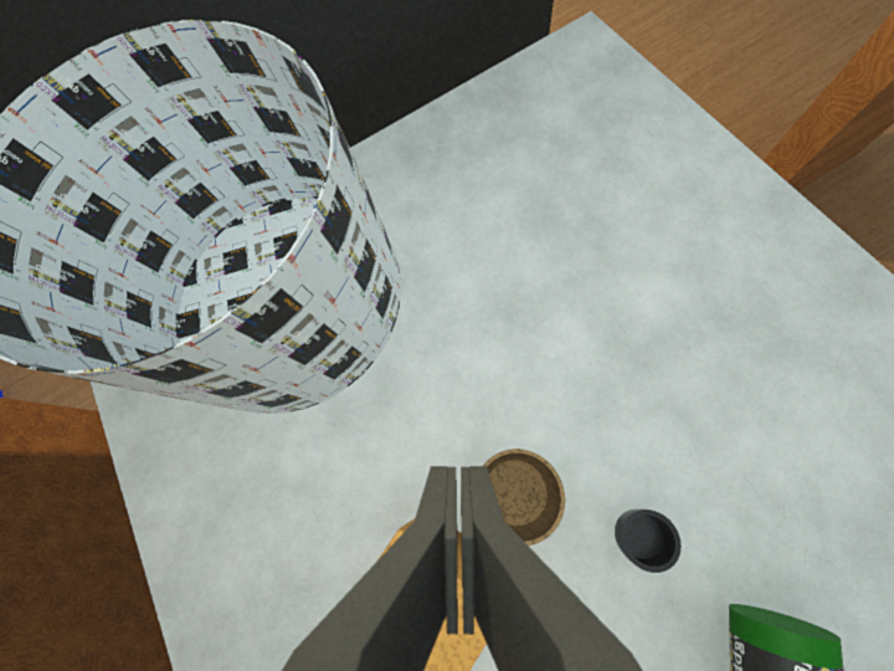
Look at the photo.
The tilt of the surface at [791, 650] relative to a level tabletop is 22 deg.
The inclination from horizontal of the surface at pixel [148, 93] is 90 deg.
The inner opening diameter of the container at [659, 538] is 36 mm.
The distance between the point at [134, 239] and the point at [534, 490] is 439 mm.
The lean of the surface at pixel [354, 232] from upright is 0 deg.
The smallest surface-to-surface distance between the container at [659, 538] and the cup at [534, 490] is 49 mm.
